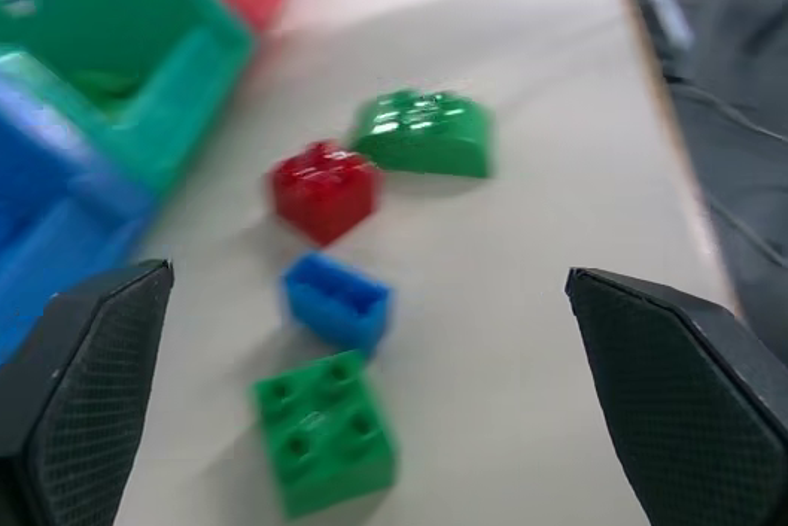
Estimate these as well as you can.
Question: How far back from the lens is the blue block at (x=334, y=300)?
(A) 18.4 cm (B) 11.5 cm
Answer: (A)

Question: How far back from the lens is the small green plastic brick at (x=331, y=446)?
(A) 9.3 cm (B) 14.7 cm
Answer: (B)

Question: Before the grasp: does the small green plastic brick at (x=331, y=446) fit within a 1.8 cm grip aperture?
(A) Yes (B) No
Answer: (B)

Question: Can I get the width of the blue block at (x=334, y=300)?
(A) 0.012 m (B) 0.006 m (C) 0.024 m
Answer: (C)

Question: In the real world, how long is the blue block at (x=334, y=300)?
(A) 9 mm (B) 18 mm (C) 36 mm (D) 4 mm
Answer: (C)

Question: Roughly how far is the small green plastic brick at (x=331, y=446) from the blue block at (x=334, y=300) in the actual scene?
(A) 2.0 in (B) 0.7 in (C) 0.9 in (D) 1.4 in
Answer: (A)

